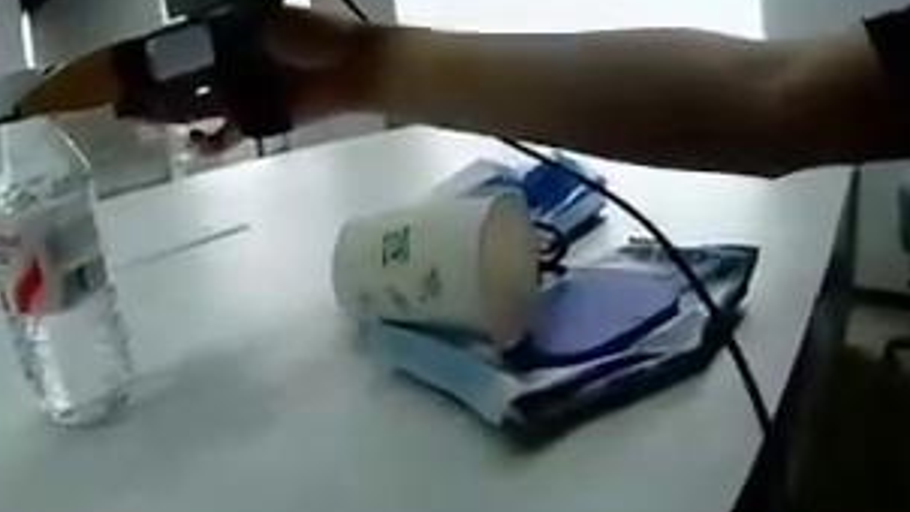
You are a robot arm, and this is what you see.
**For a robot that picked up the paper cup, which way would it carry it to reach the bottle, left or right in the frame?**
left

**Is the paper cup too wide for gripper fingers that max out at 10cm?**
nope

